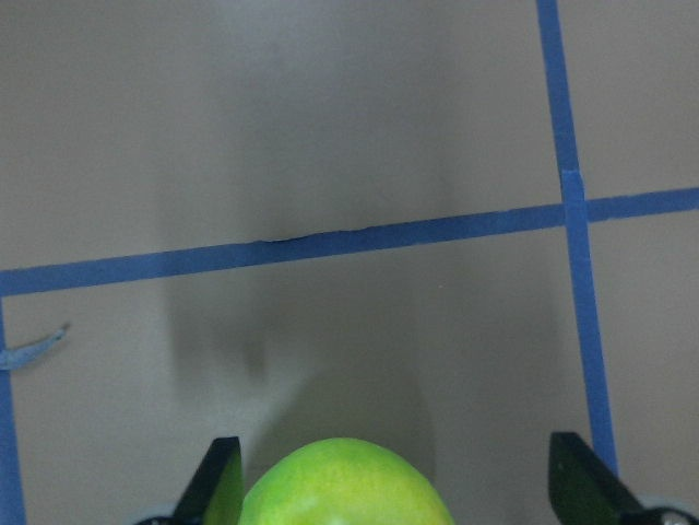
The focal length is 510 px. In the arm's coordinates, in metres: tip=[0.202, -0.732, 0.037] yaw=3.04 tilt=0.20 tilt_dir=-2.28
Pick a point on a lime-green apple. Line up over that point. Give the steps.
Lime-green apple: at (339, 480)
Spot straight below the gripper: (371, 412)
Error right in the image ≈ -0.017 m
Error up in the image ≈ -0.007 m
Image right, in the arm's axes = (cos(yaw), sin(yaw)) = (cos(3.04), sin(3.04)) = (-0.995, 0.101)
Image up, in the arm's axes = (-sin(yaw), cos(yaw)) = (-0.101, -0.995)
Move = error right × image right + error up × image up = -0.017 × (-0.995, 0.101) + (-0.007) × (-0.101, -0.995) = (0.018, 0.005) m
New position = tip + move = (0.202, -0.732) + (0.018, 0.005) = (0.220, -0.727) m
Distance to move = √(0.018² + 0.005²) = 0.019 m
Lined up before moving (within 0.02 m)? 0.019 < 0.02, so yes
